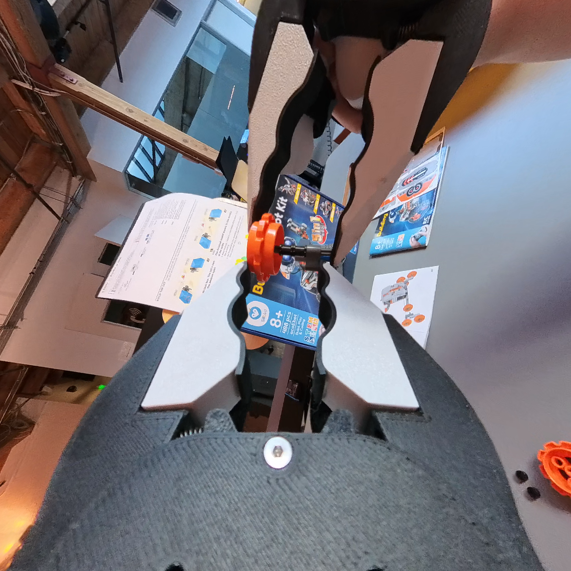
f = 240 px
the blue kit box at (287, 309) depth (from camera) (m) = 0.443
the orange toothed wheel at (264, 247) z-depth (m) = 0.130
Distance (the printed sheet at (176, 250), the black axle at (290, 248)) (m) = 0.473
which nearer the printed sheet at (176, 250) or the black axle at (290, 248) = black axle
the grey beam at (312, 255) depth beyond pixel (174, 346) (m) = 0.058
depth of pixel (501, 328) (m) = 0.264
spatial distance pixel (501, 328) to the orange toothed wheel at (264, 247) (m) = 0.291
